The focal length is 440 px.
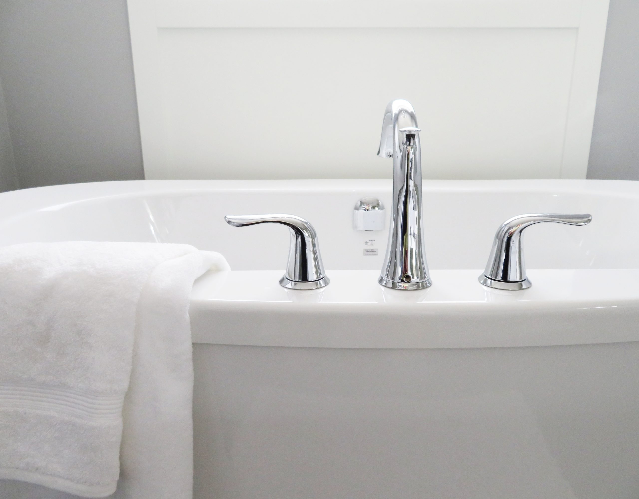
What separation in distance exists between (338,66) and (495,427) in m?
1.01

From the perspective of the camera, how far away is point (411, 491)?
49cm

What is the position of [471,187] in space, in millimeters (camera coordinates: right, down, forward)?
(377, -155, 1093)

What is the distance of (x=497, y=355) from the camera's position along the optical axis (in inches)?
17.6

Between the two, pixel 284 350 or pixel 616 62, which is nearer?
pixel 284 350

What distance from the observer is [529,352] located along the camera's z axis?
445 mm

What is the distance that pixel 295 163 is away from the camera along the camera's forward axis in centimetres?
127

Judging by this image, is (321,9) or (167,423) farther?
(321,9)

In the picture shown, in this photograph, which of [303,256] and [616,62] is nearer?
[303,256]

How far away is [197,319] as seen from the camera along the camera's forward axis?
45 cm

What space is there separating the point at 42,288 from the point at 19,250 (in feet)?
0.25

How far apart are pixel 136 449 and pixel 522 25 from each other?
128cm

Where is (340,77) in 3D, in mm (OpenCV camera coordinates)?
(57, -469, 1203)

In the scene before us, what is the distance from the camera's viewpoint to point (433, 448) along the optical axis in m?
0.48

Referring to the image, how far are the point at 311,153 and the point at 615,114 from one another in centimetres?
87

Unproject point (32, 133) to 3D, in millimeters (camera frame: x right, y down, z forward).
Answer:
(-827, -335, 1273)

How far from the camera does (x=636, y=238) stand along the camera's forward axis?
933 millimetres

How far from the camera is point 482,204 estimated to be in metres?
1.08

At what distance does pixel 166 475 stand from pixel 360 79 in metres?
1.06

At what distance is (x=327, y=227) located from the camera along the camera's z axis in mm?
1106

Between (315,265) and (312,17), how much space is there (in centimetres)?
89
